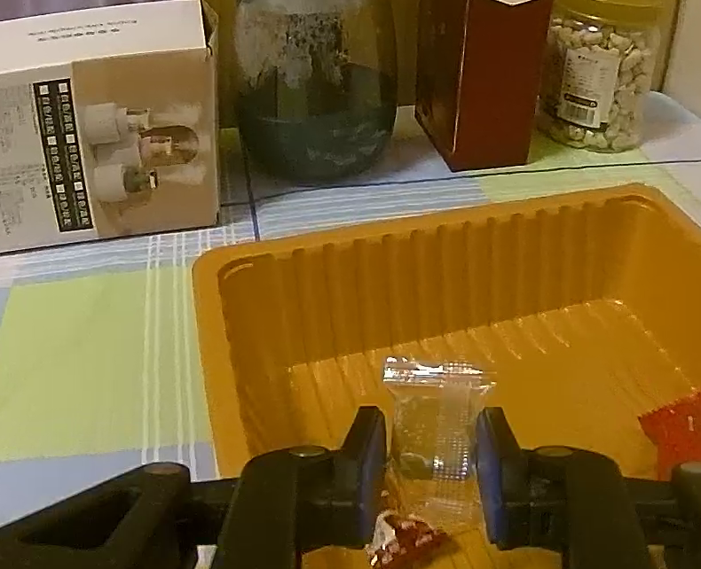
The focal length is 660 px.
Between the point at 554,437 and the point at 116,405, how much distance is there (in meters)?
0.224

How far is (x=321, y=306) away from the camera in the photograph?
344 millimetres

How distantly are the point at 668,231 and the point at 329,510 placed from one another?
1.036ft

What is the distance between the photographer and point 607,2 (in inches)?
18.53

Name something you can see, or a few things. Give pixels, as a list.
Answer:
- clear-wrapped candy (436, 432)

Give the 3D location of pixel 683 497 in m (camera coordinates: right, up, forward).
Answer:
(0.047, -0.032, 0.084)

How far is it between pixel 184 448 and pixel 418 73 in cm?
38.5

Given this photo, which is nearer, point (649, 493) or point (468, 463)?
point (649, 493)

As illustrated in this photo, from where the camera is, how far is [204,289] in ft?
1.002

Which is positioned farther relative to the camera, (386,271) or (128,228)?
(128,228)

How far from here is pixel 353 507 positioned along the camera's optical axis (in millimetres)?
99

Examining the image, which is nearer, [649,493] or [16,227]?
[649,493]

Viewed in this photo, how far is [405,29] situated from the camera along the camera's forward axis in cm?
56.4

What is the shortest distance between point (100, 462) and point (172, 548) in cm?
24.3

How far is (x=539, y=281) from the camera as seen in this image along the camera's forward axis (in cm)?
37.2

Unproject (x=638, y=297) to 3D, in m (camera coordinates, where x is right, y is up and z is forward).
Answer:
(0.172, -0.009, 0.372)

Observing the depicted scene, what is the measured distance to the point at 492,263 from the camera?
0.359 m

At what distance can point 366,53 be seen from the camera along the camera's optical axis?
44.7 cm
